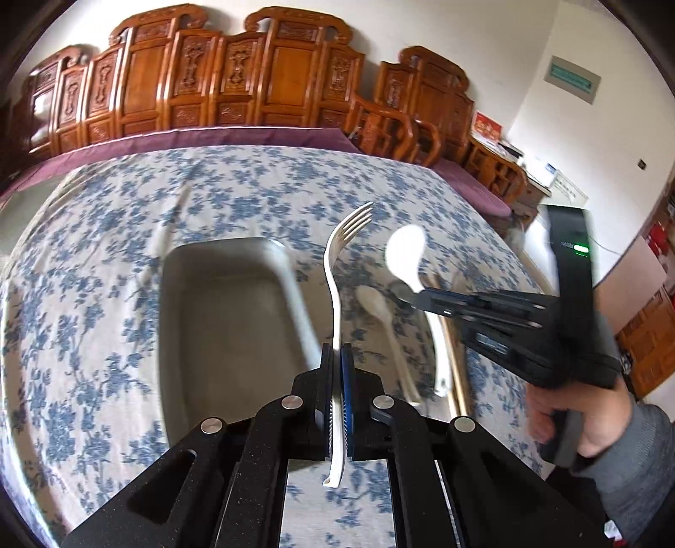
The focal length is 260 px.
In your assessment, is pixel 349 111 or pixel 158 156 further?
pixel 349 111

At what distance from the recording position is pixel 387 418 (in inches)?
2.88

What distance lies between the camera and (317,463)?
17.6 centimetres

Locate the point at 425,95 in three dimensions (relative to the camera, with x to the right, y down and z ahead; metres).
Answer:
(0.503, -1.090, 1.120)

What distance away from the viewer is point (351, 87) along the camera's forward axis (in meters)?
1.006

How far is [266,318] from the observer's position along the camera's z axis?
254 millimetres

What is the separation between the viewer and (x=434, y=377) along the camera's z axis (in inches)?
10.11

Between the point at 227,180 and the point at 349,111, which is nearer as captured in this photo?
the point at 227,180

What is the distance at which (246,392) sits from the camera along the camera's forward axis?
20.1 centimetres

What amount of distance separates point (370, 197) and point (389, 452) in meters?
0.478

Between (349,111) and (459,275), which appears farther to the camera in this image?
(349,111)

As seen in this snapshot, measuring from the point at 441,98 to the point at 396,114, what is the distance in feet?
2.491

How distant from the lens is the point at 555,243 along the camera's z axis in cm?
10.2

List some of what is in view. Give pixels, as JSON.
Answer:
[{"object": "floral tablecloth", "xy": [85, 295]}, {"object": "white fork", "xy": [336, 309]}]

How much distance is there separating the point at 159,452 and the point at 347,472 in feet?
0.517

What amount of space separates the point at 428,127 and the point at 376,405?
0.995m

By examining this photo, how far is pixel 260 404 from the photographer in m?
0.197

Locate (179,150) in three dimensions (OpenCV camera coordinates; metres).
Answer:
(-0.366, -0.316, 0.458)
